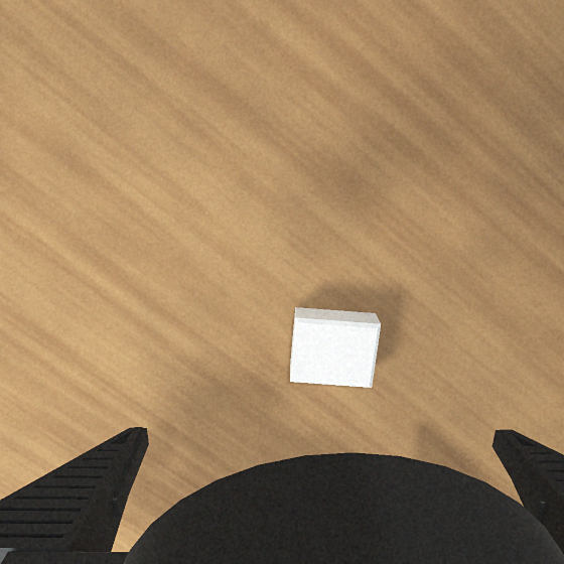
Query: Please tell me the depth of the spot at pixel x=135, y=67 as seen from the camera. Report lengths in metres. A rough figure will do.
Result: 0.16 m
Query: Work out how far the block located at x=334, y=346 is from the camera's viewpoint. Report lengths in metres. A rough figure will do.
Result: 0.18 m
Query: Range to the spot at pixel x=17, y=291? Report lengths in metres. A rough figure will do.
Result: 0.19 m
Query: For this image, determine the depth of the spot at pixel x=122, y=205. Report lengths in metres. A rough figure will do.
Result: 0.18 m
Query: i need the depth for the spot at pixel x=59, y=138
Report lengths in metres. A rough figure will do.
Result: 0.17 m
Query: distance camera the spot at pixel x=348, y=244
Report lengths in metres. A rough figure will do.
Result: 0.18 m
